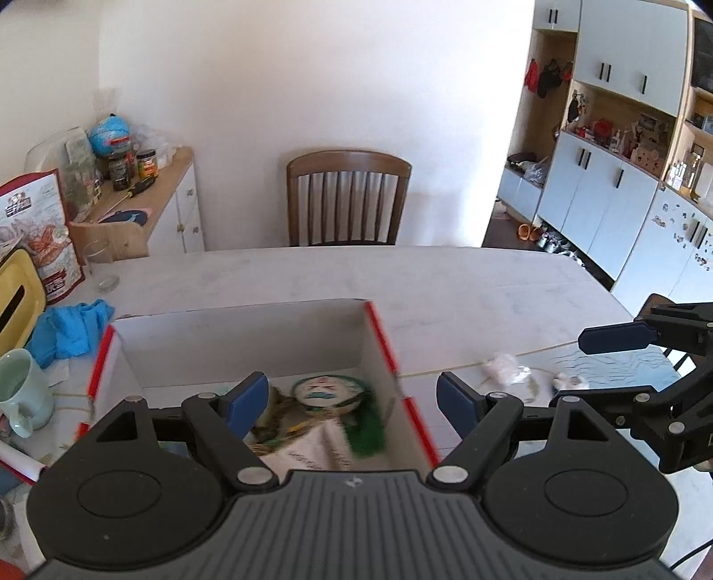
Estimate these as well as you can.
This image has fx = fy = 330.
Tell me the distance between the camera and the round green-edged face pouch at pixel (328, 391).

31.2 cm

Quick one: depth of the crumpled white wrapper at pixel (504, 373)?

39.0 cm

Can you tell if the cardboard box at pixel (241, 344) is more than 20 cm away from the camera?

yes

Between point (257, 34) and point (448, 80), which is further from where the shot was taken?

point (448, 80)

How far from the camera would you say the wooden chair at pixel (348, 201) is?

120.0 cm

hey which is further back, point (366, 188) or point (221, 297)

point (366, 188)

need distance the cardboard box at pixel (241, 344) to the round green-edged face pouch at pixel (328, 391)

10.5 cm

